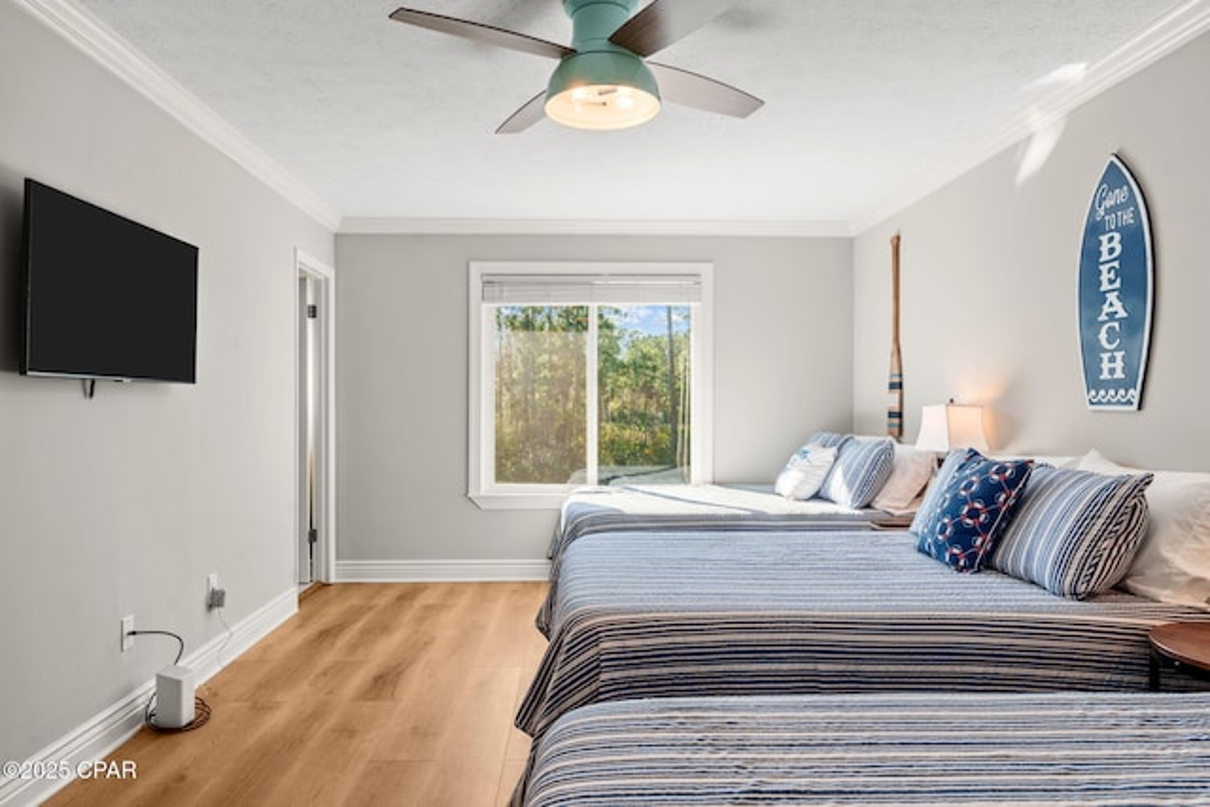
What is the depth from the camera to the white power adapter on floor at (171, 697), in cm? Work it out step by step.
Edges: (173, 666), (173, 729)
True span parallel to the image plane ≈ 22.9 cm
Span in the image = 729 - 666 = 63 px
Focal length ≈ 770 px
Depth = focal length * true span / span in the image = 770 * 22.9 / 63 = 279.9 cm
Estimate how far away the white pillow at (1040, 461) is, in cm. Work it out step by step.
Edges: (991, 458), (1080, 460)
True span parallel to the image plane ≈ 32.5 cm
Span in the image = sqrt((1080 - 991)^2 + (460 - 458)^2) = 89 px
Depth = focal length * true span / span in the image = 770 * 32.5 / 89 = 281.2 cm
